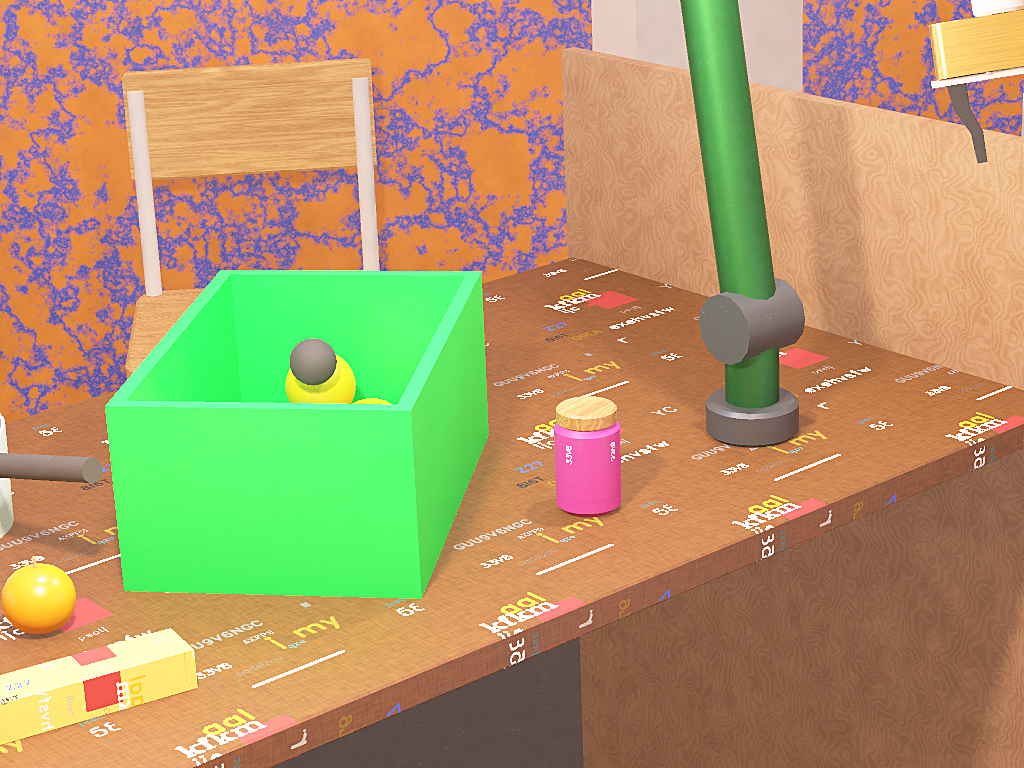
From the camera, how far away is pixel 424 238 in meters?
4.422

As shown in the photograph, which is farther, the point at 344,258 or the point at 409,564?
the point at 344,258

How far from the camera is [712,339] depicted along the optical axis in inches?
89.60

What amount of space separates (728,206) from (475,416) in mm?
313

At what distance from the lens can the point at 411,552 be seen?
1.975m

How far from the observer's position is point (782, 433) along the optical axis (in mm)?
2281

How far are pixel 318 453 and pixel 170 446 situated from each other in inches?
4.98

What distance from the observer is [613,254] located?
2839mm

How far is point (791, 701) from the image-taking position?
9.174 feet

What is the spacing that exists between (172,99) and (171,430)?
210.8 cm

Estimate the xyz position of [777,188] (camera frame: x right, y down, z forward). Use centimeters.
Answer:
(29.3, -21.6, 259.9)

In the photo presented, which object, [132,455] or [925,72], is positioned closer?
[132,455]

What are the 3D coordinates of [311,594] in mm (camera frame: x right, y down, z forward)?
(-170, 179, 2002)

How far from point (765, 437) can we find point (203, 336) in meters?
0.547

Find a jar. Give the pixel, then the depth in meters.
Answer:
[587, 457], 2.111 meters

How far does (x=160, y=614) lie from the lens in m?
1.979

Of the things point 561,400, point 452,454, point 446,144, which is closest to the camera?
point 452,454

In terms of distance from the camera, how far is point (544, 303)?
107.42 inches
